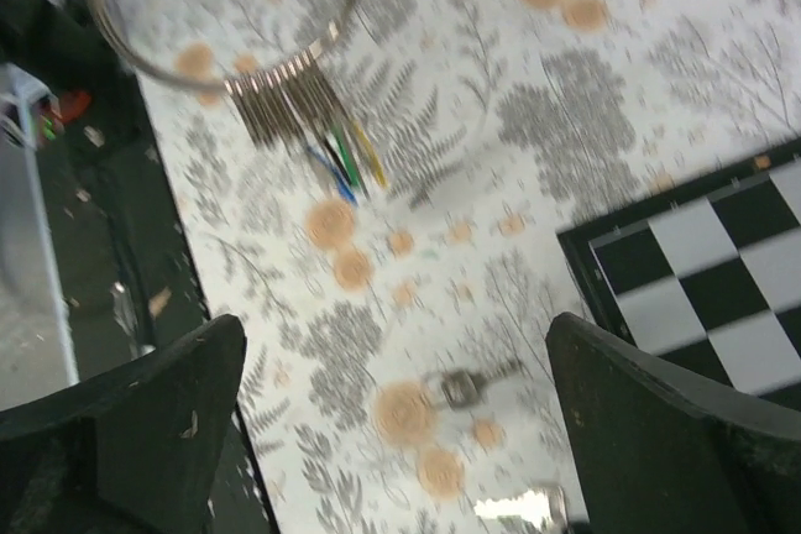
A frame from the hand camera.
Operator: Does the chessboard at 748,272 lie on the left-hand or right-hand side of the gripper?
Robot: right
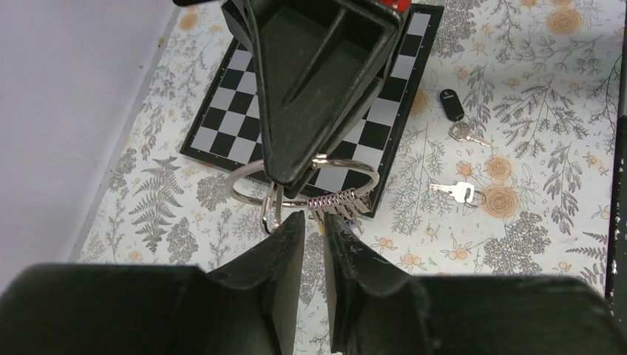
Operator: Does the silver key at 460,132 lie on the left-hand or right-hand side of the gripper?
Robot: right
